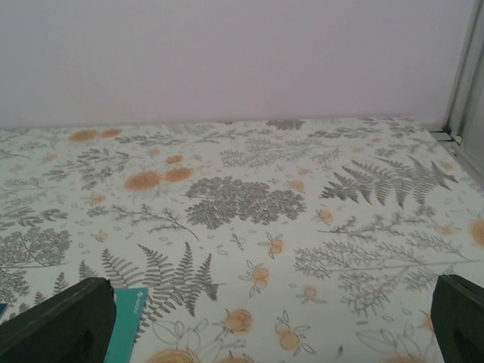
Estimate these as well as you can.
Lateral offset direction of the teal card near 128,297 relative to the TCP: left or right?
left

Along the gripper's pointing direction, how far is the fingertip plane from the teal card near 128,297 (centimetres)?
11.9 cm

